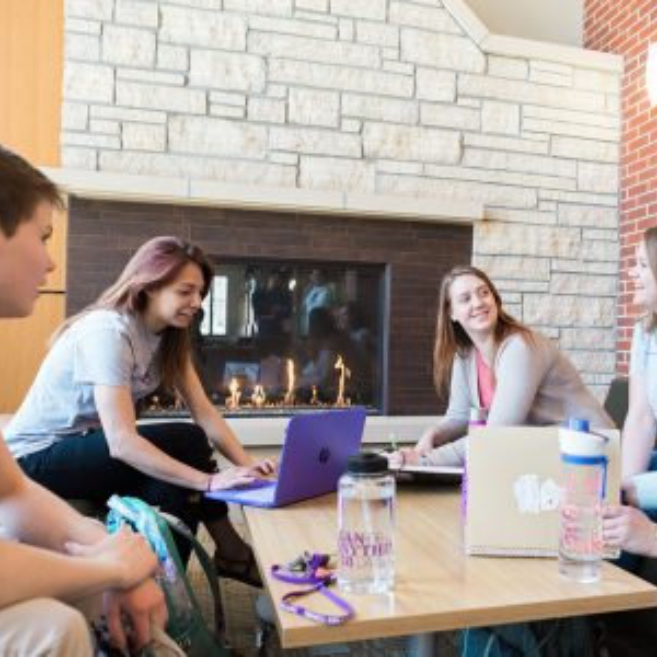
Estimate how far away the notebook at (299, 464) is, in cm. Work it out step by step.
Edge pixels: (207, 496), (365, 410)
Physical span ≈ 37.1 cm
Span in the image = √((365 - 207)² + (496 - 410)²) = 180 px
Focal length ≈ 710 px
Depth = focal length · physical span / span in the image = 710 · 37.1 / 180 = 146.3 cm
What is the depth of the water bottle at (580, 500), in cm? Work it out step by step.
Edge pixels: (583, 420), (583, 582)
Physical span ≈ 24.7 cm
Span in the image = 582 - 420 = 162 px
Depth = focal length · physical span / span in the image = 710 · 24.7 / 162 = 108.3 cm
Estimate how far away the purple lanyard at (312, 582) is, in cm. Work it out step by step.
Edge pixels: (304, 552), (336, 625)
Physical span ≈ 11.3 cm
Span in the image = √((336 - 304)² + (625 - 552)²) = 80 px
Depth = focal length · physical span / span in the image = 710 · 11.3 / 80 = 100.3 cm
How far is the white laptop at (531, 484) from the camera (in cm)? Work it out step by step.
Edge pixels: (463, 494), (619, 494)
Physical span ≈ 25.3 cm
Span in the image = 619 - 463 = 156 px
Depth = focal length · physical span / span in the image = 710 · 25.3 / 156 = 115.1 cm
